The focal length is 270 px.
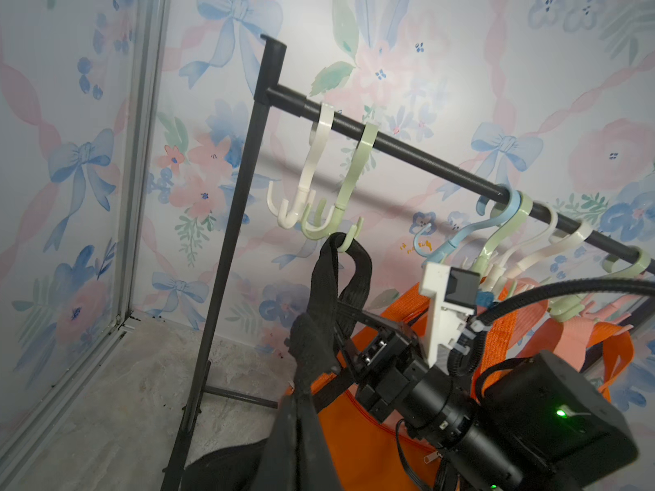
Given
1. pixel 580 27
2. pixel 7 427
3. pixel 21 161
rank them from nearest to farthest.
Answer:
pixel 21 161, pixel 7 427, pixel 580 27

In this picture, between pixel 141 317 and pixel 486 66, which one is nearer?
pixel 486 66

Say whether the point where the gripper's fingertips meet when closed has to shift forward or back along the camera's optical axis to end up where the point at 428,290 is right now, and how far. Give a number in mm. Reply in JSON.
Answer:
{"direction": "forward", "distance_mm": 166}

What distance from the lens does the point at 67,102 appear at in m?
0.323

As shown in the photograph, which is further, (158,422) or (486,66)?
(486,66)

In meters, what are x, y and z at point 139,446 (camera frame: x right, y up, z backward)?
(-0.326, -0.327, -0.435)

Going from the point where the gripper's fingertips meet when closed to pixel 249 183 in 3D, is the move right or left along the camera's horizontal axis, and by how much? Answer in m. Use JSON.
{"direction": "left", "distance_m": 0.077}

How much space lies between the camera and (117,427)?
1.447 ft

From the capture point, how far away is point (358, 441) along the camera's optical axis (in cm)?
50.2

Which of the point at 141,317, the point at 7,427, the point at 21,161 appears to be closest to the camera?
the point at 21,161

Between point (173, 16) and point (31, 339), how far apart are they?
0.545m

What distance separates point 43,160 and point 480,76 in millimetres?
700

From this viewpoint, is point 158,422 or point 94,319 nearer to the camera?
point 158,422

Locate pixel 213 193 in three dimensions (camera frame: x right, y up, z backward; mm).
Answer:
(-249, 104, -572)

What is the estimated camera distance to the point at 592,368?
0.500m

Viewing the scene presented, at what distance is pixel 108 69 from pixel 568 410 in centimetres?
62.8

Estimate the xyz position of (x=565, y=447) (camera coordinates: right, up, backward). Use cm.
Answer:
(16.5, -13.2, -21.0)

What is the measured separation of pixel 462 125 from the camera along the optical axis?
0.572m

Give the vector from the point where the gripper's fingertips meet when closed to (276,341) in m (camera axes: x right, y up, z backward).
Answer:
(-0.133, -0.197, -0.654)

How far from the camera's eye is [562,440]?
0.688 feet

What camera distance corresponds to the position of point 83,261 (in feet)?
1.502

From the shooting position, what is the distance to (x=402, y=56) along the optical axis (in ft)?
1.681

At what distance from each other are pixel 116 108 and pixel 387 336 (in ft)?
1.722

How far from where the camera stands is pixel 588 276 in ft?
2.400

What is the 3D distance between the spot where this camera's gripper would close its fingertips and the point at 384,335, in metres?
0.184

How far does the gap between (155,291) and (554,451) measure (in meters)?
0.747

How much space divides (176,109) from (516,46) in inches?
24.34
